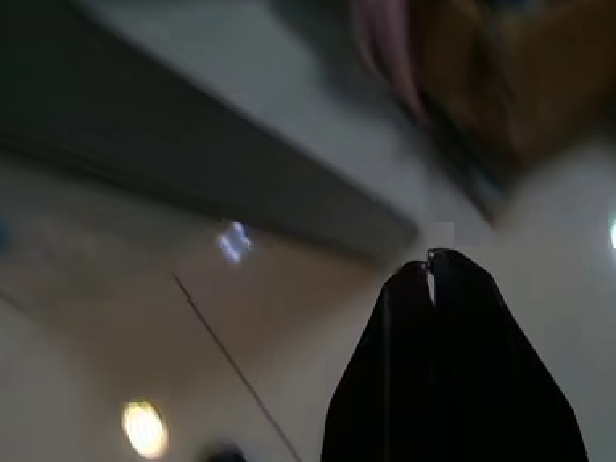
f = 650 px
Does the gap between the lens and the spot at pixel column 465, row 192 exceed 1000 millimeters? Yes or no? No.
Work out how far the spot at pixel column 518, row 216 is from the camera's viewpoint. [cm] Maybe 74.3 centimeters.
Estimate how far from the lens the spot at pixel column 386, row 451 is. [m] Close to 0.071 meters.
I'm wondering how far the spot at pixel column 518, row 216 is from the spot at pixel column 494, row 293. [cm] Estimated: 69.0 centimeters.
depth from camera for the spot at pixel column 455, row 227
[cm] I'd say 75.9 centimeters.
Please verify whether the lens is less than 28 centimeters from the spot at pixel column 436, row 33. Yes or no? No.
